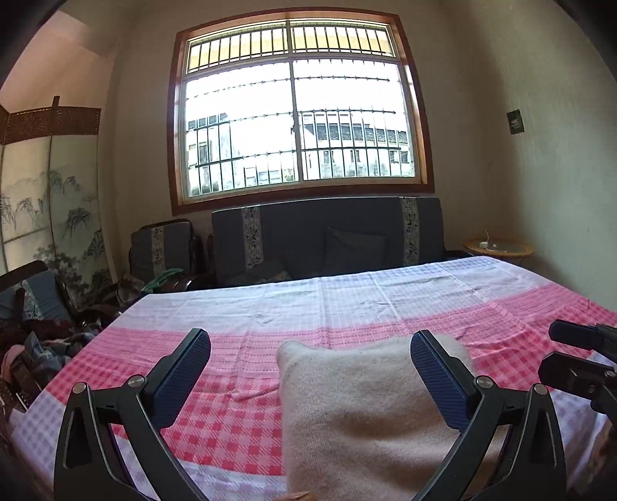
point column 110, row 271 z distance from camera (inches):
59.9
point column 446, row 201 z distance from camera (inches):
63.5
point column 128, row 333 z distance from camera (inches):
17.3
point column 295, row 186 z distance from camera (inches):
66.0
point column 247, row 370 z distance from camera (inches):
13.0
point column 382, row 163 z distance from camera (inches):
71.3
